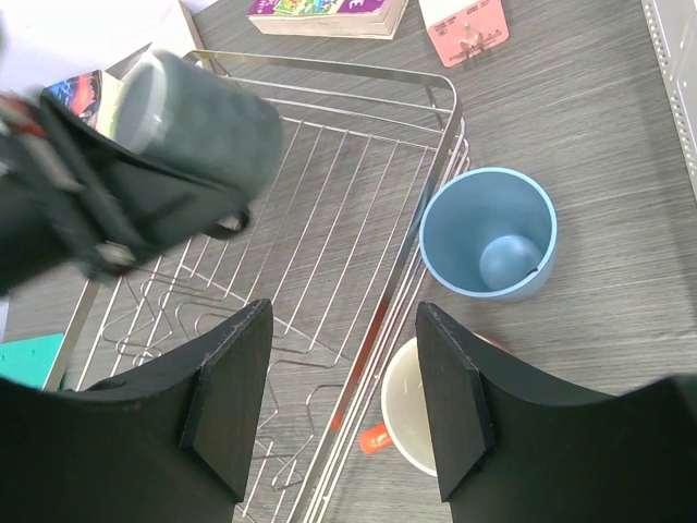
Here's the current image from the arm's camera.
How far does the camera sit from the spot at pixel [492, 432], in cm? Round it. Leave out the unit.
7
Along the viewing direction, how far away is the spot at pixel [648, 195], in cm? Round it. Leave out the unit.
30
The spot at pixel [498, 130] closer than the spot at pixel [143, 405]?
no
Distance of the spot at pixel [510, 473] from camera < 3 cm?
no
